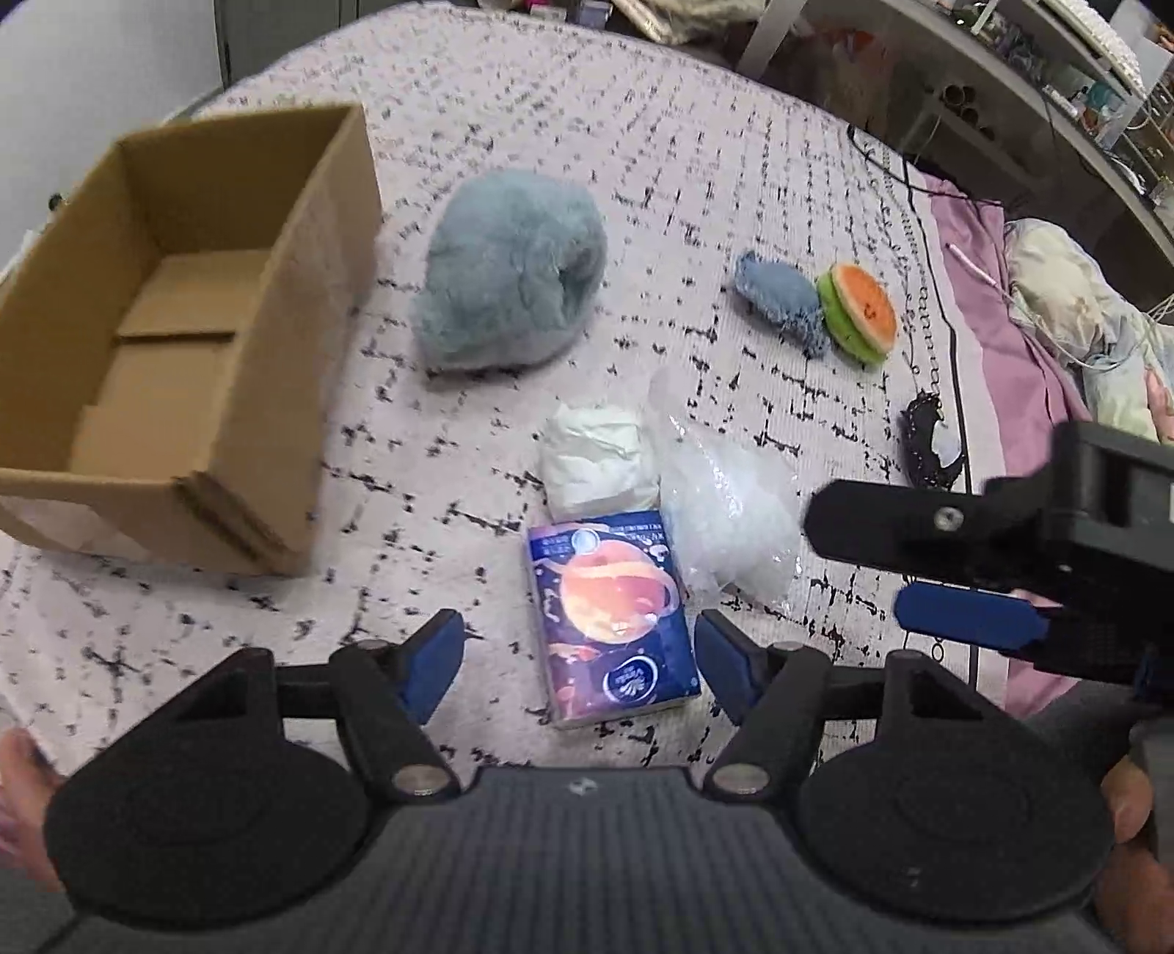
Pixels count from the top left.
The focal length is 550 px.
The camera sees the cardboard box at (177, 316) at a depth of 23 centimetres.
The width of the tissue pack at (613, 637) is 5 centimetres.
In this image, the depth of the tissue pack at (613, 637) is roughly 18 centimetres.
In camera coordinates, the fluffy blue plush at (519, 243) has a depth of 19 centimetres.
